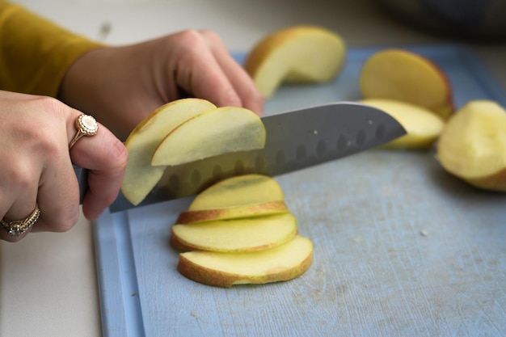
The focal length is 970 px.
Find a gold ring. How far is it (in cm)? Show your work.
Pixel: (84, 128)
Endpoints: (69, 149), (93, 117)
Size in the image = sqrt((93 - 69)^2 + (149 - 117)^2) = 40 px
Physical size ≈ 1.9 cm
Distance from the camera = focal length * physical size / size in the image = 970 * 1.9 / 40 = 46.1 cm
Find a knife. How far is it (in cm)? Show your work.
Pixel: (278, 150)
Endpoints: (82, 199), (394, 119)
Size in the image = sqrt((394 - 82)^2 + (199 - 119)^2) = 322 px
Physical size ≈ 18.6 cm
Distance from the camera = focal length * physical size / size in the image = 970 * 18.6 / 322 = 56.0 cm
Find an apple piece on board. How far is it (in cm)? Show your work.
Pixel: (247, 264)
Endpoints: (179, 271), (312, 258)
Size in the image = sqrt((312 - 179)^2 + (271 - 258)^2) = 134 px
Physical size ≈ 6.9 cm
Distance from the camera = focal length * physical size / size in the image = 970 * 6.9 / 134 = 49.9 cm
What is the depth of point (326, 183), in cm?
59.2
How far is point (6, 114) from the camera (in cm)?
44.6
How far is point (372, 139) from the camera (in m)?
0.594
